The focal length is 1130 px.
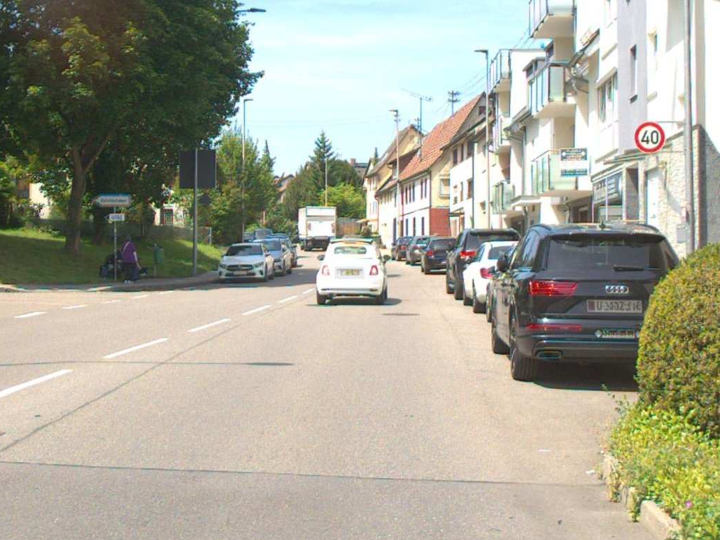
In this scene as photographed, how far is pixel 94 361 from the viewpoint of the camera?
1391 centimetres

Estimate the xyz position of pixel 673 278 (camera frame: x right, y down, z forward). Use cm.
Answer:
(204, 5, 758)

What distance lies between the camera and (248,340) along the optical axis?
56.2ft

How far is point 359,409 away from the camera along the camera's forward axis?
10273mm

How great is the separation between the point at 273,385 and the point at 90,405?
2260mm

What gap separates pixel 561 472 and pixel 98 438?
11.5ft

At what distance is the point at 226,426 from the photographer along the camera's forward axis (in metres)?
9.27

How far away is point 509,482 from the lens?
7.47m

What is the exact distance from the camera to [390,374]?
42.6 feet

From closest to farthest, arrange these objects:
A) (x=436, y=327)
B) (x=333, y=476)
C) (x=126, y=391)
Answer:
(x=333, y=476) < (x=126, y=391) < (x=436, y=327)

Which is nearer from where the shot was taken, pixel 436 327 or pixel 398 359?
pixel 398 359

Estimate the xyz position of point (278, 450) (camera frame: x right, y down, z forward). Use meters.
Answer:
(-0.60, 1.26, 8.35)

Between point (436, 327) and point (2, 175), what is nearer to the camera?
point (436, 327)

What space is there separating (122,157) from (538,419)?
137 ft

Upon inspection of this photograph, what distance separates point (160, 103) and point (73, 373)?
27353mm

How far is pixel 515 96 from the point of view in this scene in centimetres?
5027

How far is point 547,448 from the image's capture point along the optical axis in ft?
28.2

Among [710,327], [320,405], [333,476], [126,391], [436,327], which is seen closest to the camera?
[710,327]

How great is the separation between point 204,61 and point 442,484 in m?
35.1

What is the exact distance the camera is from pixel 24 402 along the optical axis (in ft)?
33.5

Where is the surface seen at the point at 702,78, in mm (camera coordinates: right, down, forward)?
(6680, -3582, 22631)

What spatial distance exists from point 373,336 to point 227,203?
53932mm

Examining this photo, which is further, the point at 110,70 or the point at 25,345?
the point at 110,70
